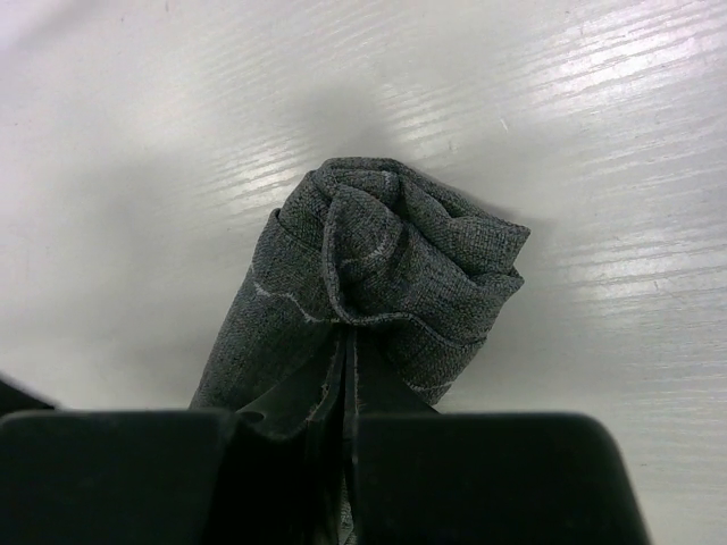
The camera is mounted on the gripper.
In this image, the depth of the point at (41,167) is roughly 19.5 cm.
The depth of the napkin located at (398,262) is 13.6 cm.
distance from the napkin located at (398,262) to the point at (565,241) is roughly 5.1 cm
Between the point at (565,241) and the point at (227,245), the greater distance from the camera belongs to the point at (227,245).
